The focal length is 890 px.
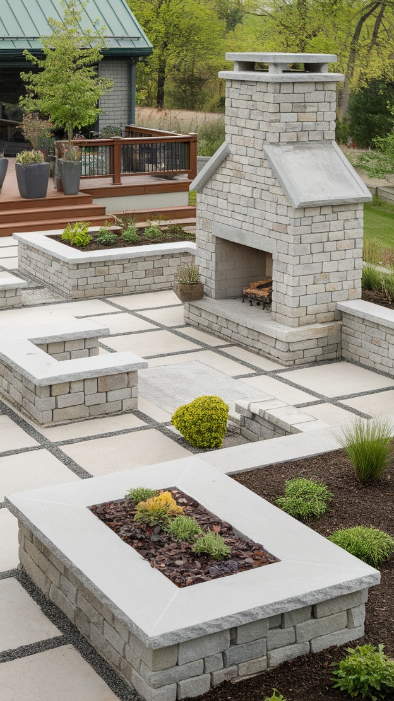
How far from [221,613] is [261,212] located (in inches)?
281

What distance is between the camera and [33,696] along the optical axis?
15.4 feet

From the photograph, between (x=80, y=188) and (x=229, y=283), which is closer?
(x=229, y=283)

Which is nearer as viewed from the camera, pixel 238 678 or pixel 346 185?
pixel 238 678

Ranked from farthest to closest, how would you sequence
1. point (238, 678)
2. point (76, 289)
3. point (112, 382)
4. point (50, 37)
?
point (50, 37), point (76, 289), point (112, 382), point (238, 678)

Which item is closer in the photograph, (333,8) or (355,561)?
(355,561)

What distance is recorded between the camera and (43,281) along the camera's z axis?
1441 cm

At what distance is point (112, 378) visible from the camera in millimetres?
8946

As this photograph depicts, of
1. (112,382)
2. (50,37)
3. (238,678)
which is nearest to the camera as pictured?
(238,678)

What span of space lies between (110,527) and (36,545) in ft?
1.77

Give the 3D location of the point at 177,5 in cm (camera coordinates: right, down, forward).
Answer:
(-92, -1593, 4156)

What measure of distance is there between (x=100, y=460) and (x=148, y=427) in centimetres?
92

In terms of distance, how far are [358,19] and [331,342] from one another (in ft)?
91.1

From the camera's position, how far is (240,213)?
1134 centimetres

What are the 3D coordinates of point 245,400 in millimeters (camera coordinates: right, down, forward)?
(502, 515, 9171)

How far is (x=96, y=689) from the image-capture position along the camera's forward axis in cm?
471

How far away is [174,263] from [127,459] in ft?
21.7

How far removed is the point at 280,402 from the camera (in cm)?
856

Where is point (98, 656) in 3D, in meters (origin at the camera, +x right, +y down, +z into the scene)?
(-0.55, 1.72, 5.00)

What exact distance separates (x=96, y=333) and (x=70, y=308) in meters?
3.14

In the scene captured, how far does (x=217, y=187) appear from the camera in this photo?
38.6 feet

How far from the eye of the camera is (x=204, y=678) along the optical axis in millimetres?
4530

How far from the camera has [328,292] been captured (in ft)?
35.7
